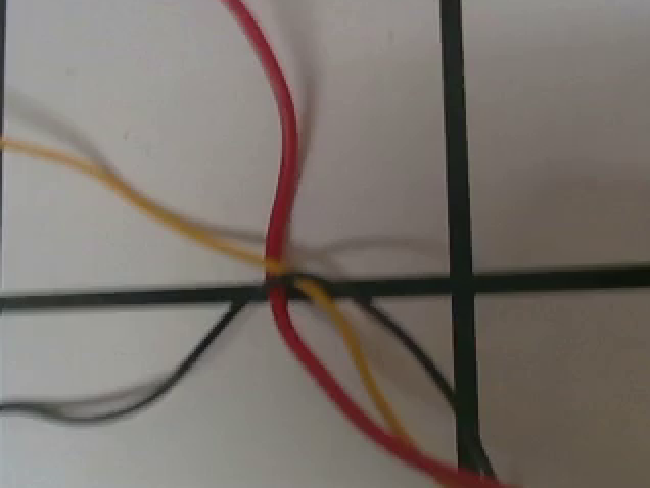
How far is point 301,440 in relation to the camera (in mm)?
145

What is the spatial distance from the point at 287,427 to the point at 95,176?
0.211ft

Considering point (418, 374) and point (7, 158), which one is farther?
point (7, 158)

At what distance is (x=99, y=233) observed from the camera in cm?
16.4

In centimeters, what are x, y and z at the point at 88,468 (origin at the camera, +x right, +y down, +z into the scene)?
(-4.6, 4.4, 16.0)

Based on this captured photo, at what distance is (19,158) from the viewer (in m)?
0.173

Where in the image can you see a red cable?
[291,137]

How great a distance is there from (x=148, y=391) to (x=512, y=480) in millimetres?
70

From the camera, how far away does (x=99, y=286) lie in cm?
16.3

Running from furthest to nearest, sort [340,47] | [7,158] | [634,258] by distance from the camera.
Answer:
[7,158] > [340,47] > [634,258]

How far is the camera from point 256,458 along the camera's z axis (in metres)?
0.148

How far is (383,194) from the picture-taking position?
144 mm

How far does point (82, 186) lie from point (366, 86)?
0.063 m

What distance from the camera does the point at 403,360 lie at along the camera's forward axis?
0.140 metres

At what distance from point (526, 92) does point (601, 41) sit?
0.048ft

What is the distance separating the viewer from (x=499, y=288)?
13.5cm

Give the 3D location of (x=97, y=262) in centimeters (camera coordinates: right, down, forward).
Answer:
(-4.6, 0.4, 16.4)
